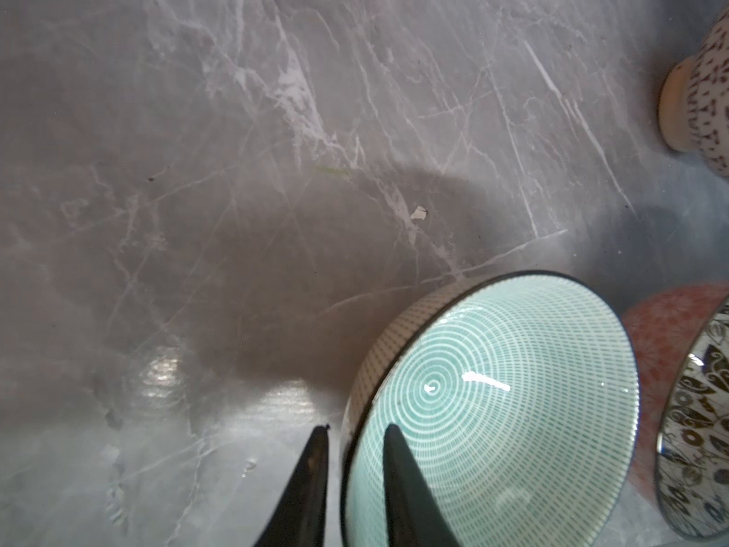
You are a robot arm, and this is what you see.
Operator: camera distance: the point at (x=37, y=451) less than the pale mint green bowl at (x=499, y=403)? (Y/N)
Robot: Y.
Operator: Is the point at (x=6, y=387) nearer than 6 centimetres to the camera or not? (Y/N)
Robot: N.
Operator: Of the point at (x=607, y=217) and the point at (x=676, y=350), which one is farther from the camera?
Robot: The point at (x=607, y=217).
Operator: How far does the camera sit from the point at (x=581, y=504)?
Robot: 12.4 centimetres.
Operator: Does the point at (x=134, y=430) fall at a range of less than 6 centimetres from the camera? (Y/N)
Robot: N.
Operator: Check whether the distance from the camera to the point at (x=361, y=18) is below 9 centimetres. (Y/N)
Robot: N.
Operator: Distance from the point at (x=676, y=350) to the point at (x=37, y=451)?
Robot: 24.0 centimetres.
